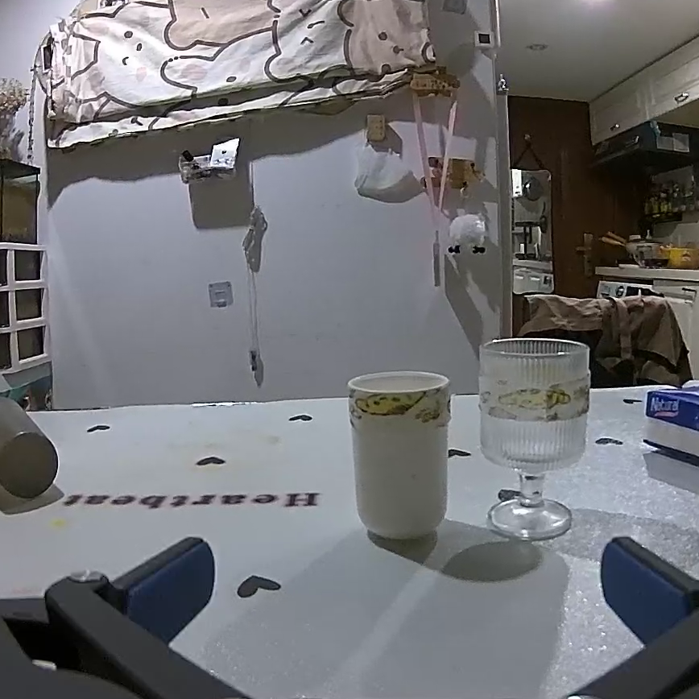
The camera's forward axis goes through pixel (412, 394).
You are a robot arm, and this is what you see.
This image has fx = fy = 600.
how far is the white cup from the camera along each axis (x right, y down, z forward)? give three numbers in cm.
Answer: [-0.9, 1.0, 34.9]
